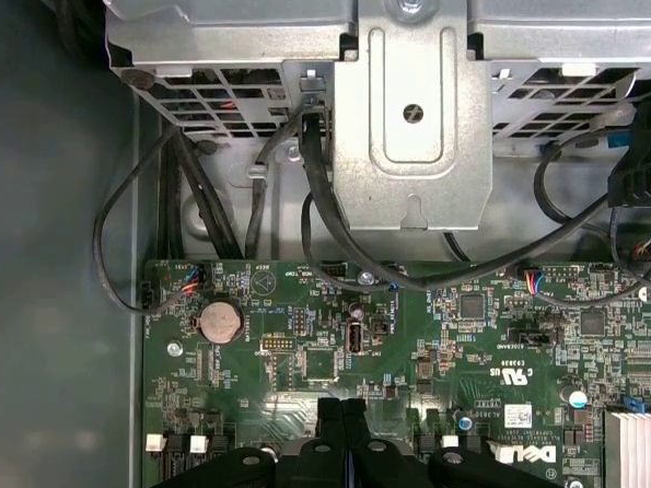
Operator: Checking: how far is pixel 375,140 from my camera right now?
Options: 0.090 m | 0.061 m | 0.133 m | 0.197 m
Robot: 0.133 m
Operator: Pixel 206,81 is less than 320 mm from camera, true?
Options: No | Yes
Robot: Yes
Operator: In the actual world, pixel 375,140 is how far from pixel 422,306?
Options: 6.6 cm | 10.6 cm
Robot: 10.6 cm
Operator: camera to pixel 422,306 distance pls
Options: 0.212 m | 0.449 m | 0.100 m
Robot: 0.212 m
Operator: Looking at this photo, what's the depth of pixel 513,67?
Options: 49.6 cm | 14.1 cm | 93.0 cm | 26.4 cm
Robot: 14.1 cm
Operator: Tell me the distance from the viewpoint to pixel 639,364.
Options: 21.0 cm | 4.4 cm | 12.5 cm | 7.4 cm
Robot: 21.0 cm
